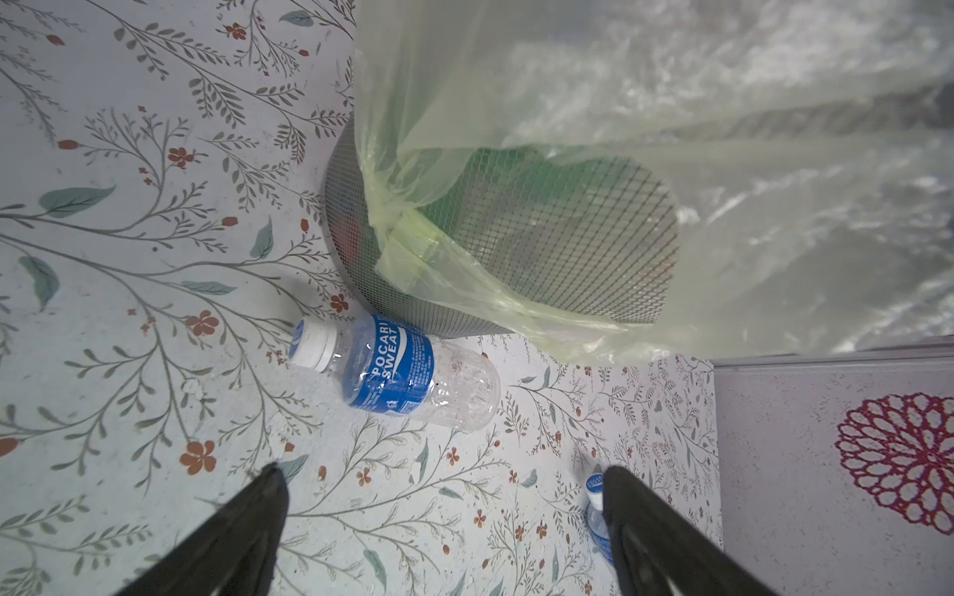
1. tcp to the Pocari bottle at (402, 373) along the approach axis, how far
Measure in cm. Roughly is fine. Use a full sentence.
Depth-wise, along the approach, the Pocari bottle at (402, 373) lies in front of the fingers by 11 centimeters.
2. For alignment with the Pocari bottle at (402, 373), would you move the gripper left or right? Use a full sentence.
For alignment with the Pocari bottle at (402, 373), the direction of travel is left.
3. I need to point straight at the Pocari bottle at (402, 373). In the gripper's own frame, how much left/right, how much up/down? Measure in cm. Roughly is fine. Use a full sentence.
To line the gripper up with the Pocari bottle at (402, 373) in its own frame, it should move 3 centimeters left and 5 centimeters down.
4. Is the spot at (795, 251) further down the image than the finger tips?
No.
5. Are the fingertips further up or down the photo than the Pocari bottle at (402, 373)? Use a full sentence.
In the photo, the fingertips appear further down.
